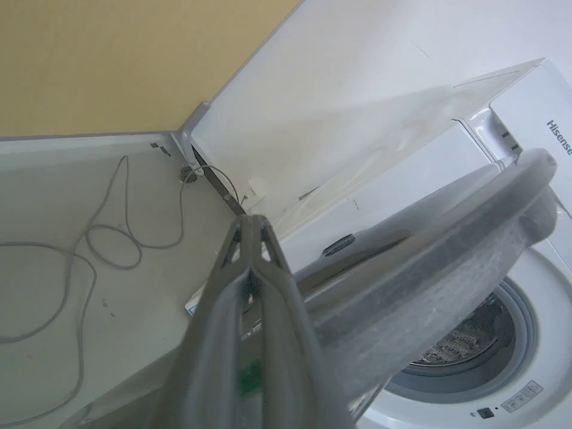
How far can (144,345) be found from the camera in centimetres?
63.9

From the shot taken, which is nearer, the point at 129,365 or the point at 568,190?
the point at 568,190

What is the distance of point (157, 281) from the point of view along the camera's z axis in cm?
75.7

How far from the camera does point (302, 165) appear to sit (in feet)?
3.53

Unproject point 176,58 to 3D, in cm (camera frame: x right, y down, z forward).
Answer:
(-28.8, -41.1, 72.5)

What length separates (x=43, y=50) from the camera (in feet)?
1.53

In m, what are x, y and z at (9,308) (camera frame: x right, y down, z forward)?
(-0.510, 0.177, 0.478)

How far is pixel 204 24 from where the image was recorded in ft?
2.26

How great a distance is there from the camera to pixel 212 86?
3.169 feet

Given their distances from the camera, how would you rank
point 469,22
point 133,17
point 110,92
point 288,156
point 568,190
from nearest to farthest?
point 568,190 → point 133,17 → point 110,92 → point 469,22 → point 288,156

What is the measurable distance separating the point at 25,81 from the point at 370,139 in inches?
36.16

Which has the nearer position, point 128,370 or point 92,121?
point 128,370

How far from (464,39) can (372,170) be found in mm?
568

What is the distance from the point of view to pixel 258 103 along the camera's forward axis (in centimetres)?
106.1

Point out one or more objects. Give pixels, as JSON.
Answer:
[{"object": "grey cable", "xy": [69, 270]}]

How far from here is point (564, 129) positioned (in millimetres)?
422

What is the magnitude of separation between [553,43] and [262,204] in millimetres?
977

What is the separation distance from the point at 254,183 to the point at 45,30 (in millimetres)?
796
